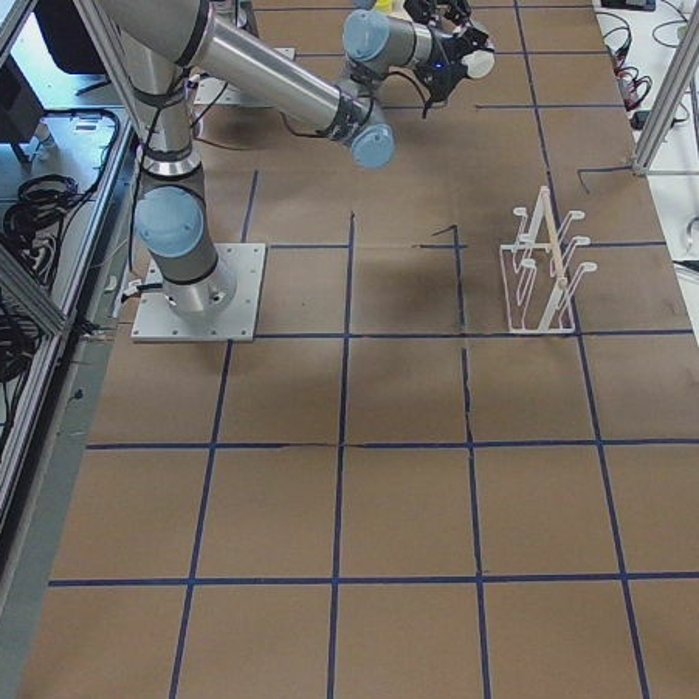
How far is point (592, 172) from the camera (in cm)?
140.5
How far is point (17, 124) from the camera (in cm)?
223.6
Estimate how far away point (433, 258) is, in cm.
128.0
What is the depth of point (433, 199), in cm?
137.1
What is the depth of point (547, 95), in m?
1.56
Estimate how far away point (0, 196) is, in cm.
229.2
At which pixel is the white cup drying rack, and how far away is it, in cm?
(555, 281), 102.7 cm
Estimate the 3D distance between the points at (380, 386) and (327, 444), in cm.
15.4
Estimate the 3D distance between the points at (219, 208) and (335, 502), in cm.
77.8
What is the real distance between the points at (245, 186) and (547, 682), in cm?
121.6
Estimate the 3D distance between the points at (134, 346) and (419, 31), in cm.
81.1
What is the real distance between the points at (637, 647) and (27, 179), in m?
2.64
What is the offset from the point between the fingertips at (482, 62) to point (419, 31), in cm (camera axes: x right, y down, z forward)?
-13.5, 3.3, -16.6
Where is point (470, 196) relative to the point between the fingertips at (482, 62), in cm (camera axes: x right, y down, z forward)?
0.1, 20.9, 21.2
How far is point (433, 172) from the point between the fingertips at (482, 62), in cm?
30.1
